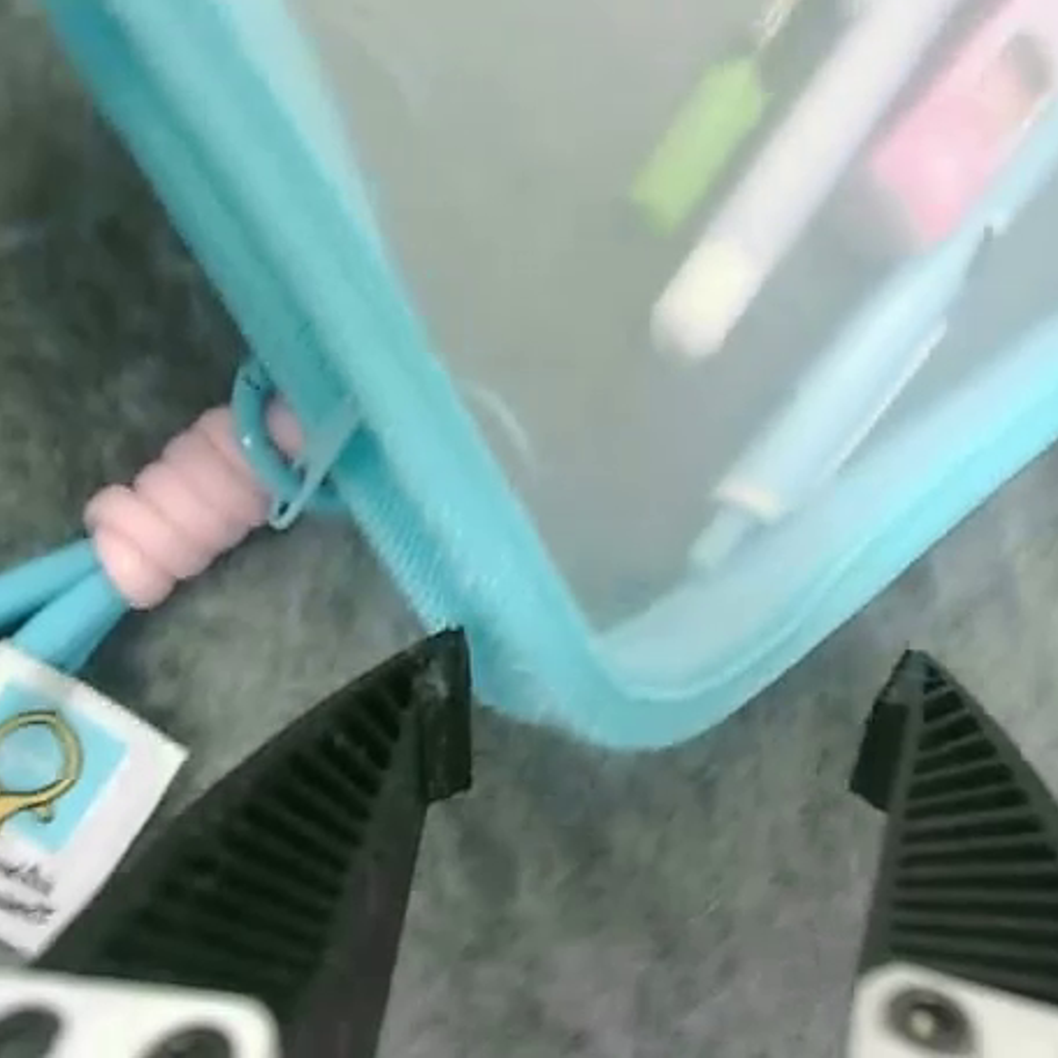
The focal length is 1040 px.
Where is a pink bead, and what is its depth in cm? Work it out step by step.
Location: (170, 513)
Endpoints: (102, 568), (245, 461)
Size in pixels = sqrt((245 - 102)^2 + (568 - 461)^2) = 179 px
Actual size: about 2.3 cm
Depth = focal length * actual size / size in pixels = 1040 * 2.3 / 179 = 13.4 cm
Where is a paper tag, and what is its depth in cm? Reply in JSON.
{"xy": [1, 792], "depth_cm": 13.2}
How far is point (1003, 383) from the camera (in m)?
0.189
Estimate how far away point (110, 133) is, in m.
0.139
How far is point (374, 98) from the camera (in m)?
0.153
